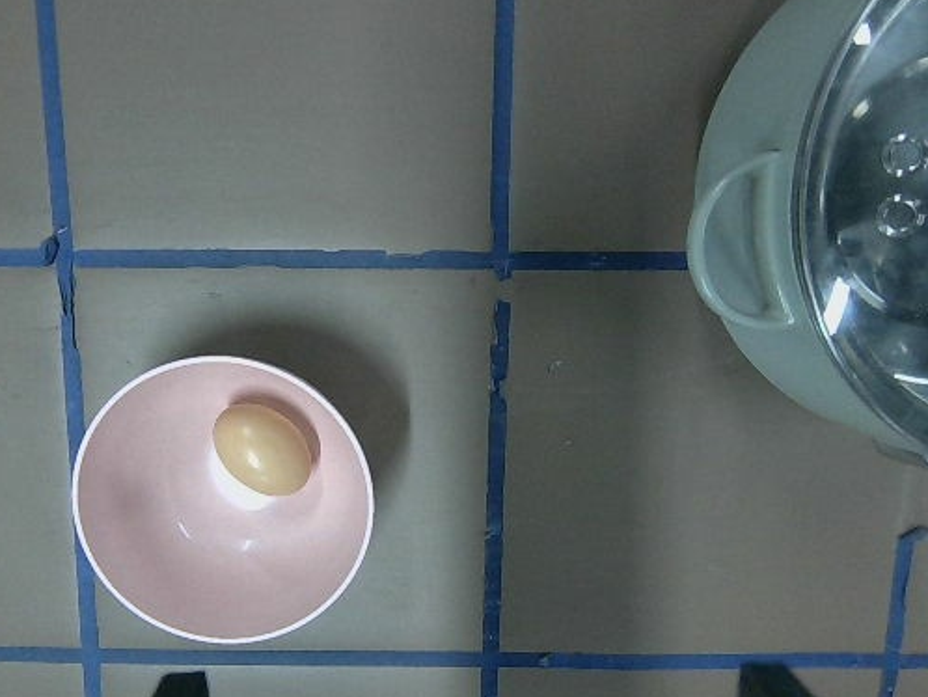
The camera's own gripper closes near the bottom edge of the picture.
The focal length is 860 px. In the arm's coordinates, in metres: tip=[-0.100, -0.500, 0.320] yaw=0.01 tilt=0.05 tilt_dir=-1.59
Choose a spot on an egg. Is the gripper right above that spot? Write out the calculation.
Egg: at (259, 448)
Going straight down, the gripper lands at: (427, 390)
Offset right in the picture ~ -0.088 m
Offset up in the picture ~ -0.022 m
Picture right, in the arm's axes = (cos(yaw), sin(yaw)) = (cos(0.01), sin(0.01)) = (1.000, 0.010)
Picture up, in the arm's axes = (-sin(yaw), cos(yaw)) = (-0.010, 1.000)
Move = offset right * picture right + offset up * picture up = -0.088 * (1.000, 0.010) + (-0.022) * (-0.010, 1.000) = (-0.088, -0.023) m
New position = tip + move = (-0.100, -0.500) + (-0.088, -0.023) = (-0.188, -0.523) m
Length of the move = sqrt((-0.088)**2 + (-0.023)**2) = 0.091 m
Lined up (within 0.02 m)? 0.091 >= 0.02, so no
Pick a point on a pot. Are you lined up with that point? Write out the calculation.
Pot: at (865, 51)
Going straight down, the gripper lands at: (427, 390)
Offset right in the picture ~ 0.164 m
Offset up in the picture ~ 0.150 m
Picture right, in the arm's axes = (cos(yaw), sin(yaw)) = (cos(0.01), sin(0.01)) = (1.000, 0.010)
Picture up, in the arm's axes = (-sin(yaw), cos(yaw)) = (-0.010, 1.000)
Move = offset right * picture right + offset up * picture up = 0.164 * (1.000, 0.010) + 0.150 * (-0.010, 1.000) = (0.163, 0.152) m
New position = tip + move = (-0.100, -0.500) + (0.163, 0.152) = (0.063, -0.348) m
Length of the move = sqrt(0.163**2 + 0.152**2) = 0.223 m
Lined up (within 0.02 m)? 0.223 >= 0.02, so no
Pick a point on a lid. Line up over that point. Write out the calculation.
Lid: at (893, 164)
Going straight down, the gripper lands at: (427, 390)
Offset right in the picture ~ 0.226 m
Offset up in the picture ~ 0.115 m
Picture right, in the arm's axes = (cos(yaw), sin(yaw)) = (cos(0.01), sin(0.01)) = (1.000, 0.010)
Picture up, in the arm's axes = (-sin(yaw), cos(yaw)) = (-0.010, 1.000)
Move = offset right * picture right + offset up * picture up = 0.226 * (1.000, 0.010) + 0.115 * (-0.010, 1.000) = (0.225, 0.117) m
New position = tip + move = (-0.100, -0.500) + (0.225, 0.117) = (0.125, -0.383) m
Length of the move = sqrt(0.225**2 + 0.117**2) = 0.254 m
Lined up already (within 0.02 m)? 0.254 >= 0.02, so no
